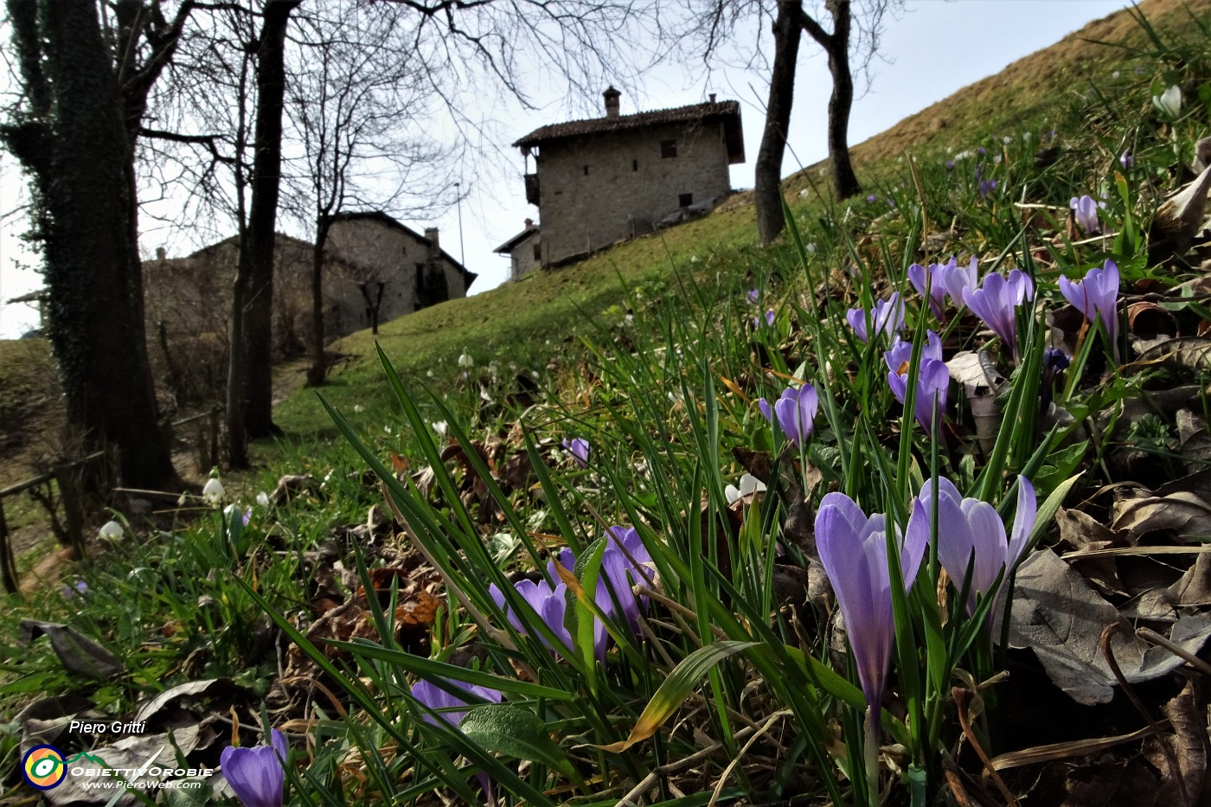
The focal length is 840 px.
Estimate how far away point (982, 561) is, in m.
0.210
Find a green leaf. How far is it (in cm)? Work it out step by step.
Position in the image: (677, 689)
Edge pixels: (613, 752), (734, 641)
Apparent span = sqrt((734 - 613)^2 + (752 - 641)^2) = 164 px
Actual span: about 4.1 cm
Depth = focal length * actual span / apparent span = 840 * 4.1 / 164 = 21.0 cm
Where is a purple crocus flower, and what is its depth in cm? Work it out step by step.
Position in the image: (865, 583)
Edge pixels: (850, 498), (877, 712)
Apparent span = sqrt((877 - 850)^2 + (712 - 498)^2) = 216 px
Actual span: about 5.3 cm
Depth = focal length * actual span / apparent span = 840 * 5.3 / 216 = 20.6 cm
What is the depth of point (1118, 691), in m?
0.219
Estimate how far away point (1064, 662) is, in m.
0.220
